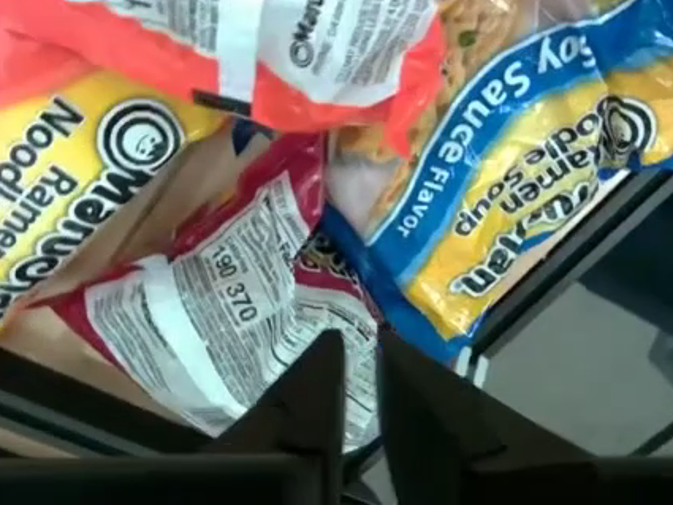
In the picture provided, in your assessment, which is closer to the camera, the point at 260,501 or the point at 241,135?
the point at 260,501

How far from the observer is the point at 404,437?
0.269ft

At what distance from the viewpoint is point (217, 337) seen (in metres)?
0.152

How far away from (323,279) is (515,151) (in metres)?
0.068

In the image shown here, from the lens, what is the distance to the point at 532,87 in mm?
149

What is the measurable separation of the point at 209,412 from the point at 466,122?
118mm

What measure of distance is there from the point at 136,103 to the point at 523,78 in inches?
4.12

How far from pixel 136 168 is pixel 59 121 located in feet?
0.064

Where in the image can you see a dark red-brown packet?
[216, 287]

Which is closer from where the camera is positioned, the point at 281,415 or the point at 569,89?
the point at 281,415

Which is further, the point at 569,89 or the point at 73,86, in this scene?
the point at 569,89

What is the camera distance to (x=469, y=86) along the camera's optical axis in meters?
0.146

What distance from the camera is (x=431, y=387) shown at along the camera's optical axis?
78 millimetres

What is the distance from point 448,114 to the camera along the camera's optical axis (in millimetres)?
147

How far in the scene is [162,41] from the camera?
10.3 cm

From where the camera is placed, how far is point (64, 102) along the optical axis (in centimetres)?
11.3

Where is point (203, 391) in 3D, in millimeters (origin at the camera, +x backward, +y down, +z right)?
(-156, 43, -42)

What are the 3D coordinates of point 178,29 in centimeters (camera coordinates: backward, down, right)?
(-10.2, -4.5, -3.2)

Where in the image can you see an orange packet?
(8, 184)
